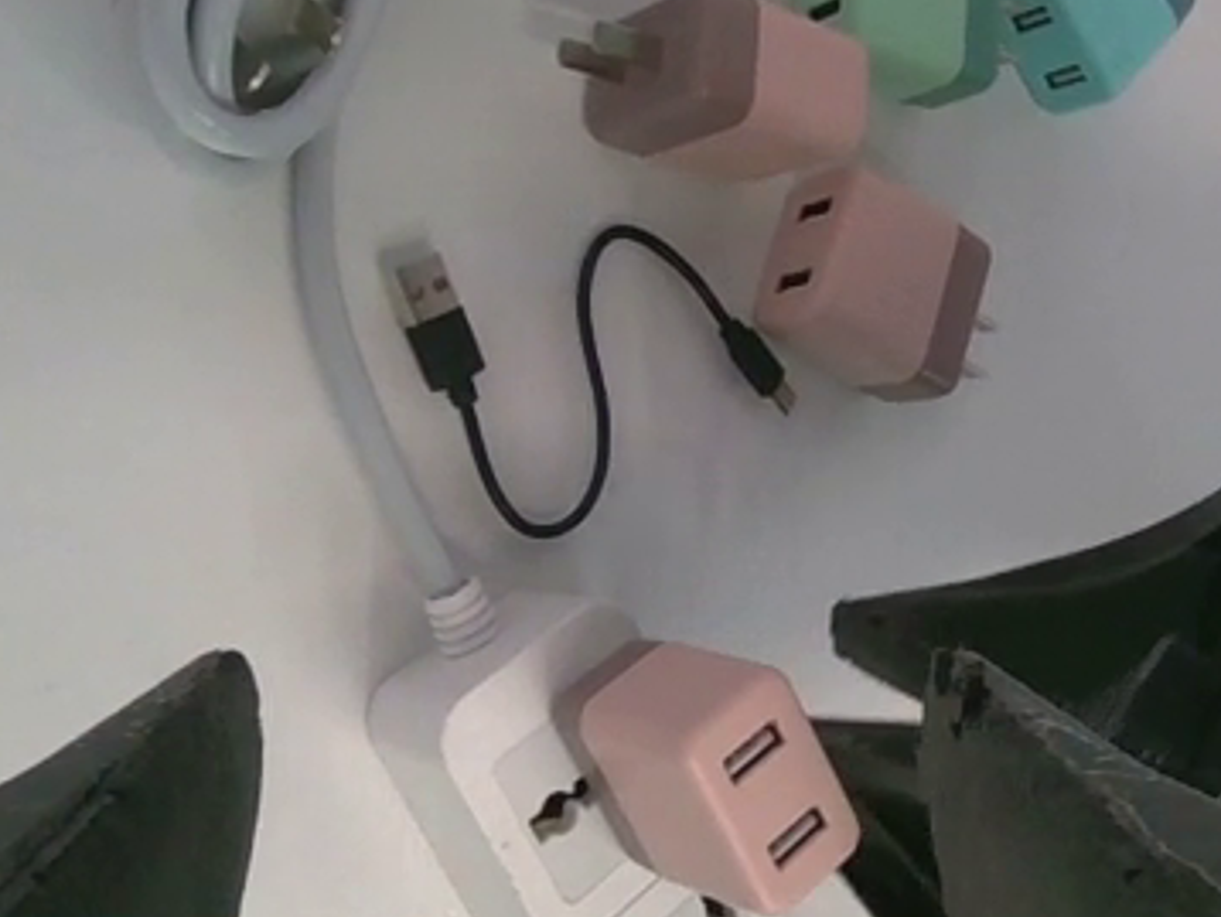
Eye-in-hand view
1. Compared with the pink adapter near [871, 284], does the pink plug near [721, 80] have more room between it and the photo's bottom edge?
Yes.
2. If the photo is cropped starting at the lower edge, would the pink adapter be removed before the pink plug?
Yes.
